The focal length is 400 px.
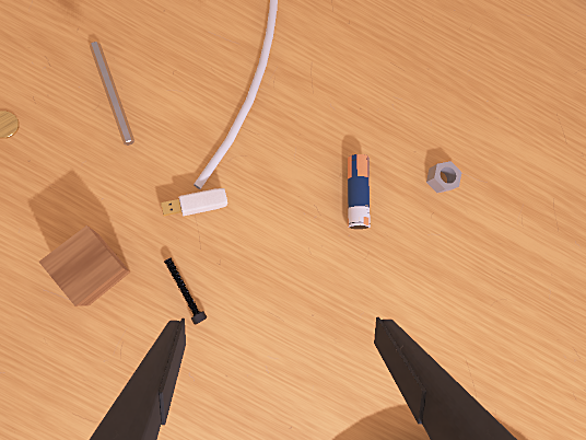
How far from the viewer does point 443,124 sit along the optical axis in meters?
0.322

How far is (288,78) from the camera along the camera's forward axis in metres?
0.298

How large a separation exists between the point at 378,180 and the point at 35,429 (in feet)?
0.888

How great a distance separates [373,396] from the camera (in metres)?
0.268

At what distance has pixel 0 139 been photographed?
9.40 inches

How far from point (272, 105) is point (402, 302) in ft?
0.541

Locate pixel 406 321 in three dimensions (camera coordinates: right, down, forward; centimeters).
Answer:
(7.5, 6.9, 28.4)

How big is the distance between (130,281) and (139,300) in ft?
0.043

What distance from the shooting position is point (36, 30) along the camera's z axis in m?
0.258

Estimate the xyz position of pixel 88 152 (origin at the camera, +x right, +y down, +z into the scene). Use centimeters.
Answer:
(-13.5, -4.4, 25.1)

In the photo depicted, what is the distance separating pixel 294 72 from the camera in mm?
300

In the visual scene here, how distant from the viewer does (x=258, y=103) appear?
0.288 m

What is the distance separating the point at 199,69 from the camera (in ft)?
0.926
